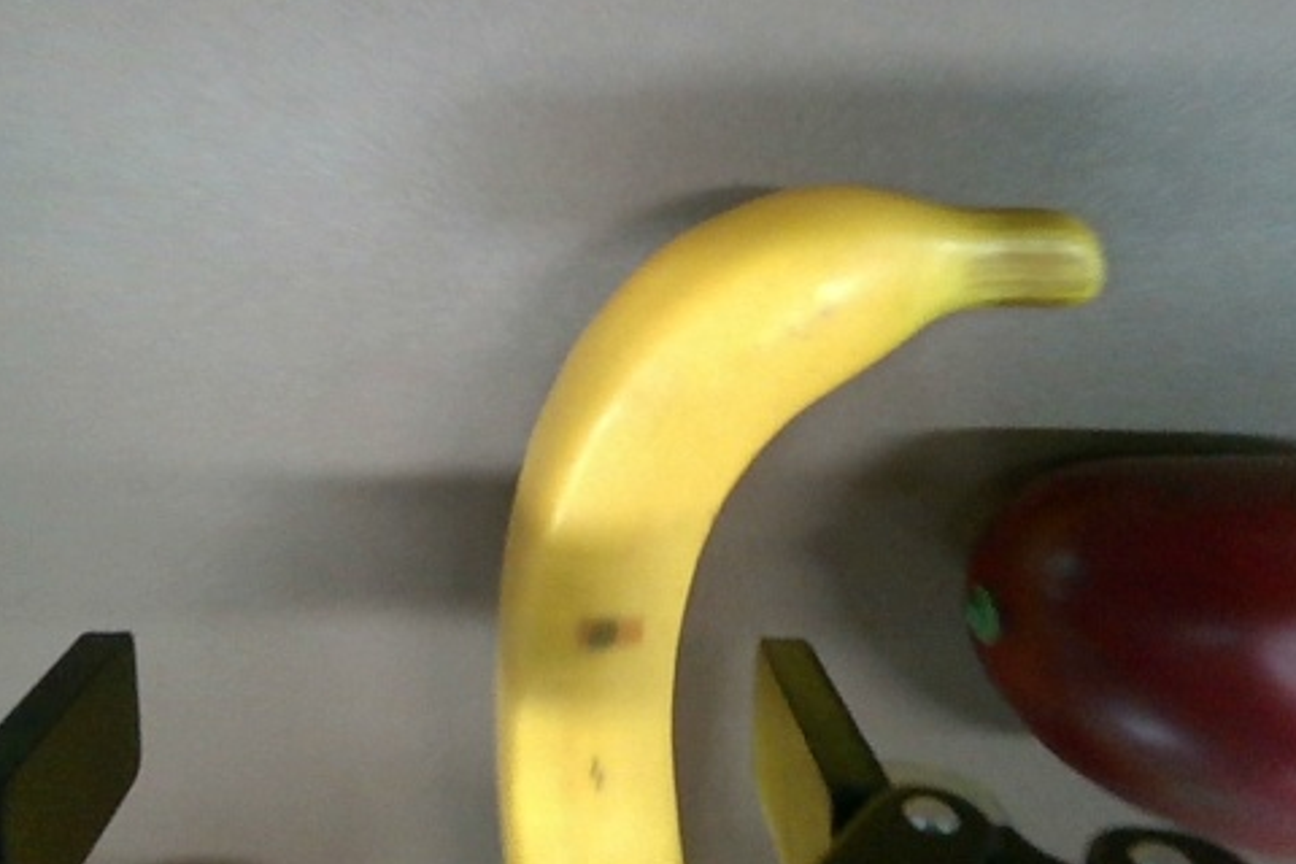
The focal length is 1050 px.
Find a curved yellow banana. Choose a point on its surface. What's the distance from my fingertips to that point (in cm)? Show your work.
Where the fingertips would meet: at (445, 693), depth ~ 16.4 cm
Curved yellow banana: at (792, 287), depth ~ 18.0 cm
Ahead = object depth - fingertip depth = 18.0 - 16.4 = 1.6 cm
Right of the fingertips ~ 5.9 cm
Down from the fingertips ~ -6.4 cm
Distance = sqrt(ahead**2 + right**2 + down**2) = sqrt(1.6**2 + 5.9**2 + (-6.4)**2) = 8.9 cm
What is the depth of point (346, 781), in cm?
23.4
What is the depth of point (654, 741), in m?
0.191
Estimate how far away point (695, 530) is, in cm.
18.4
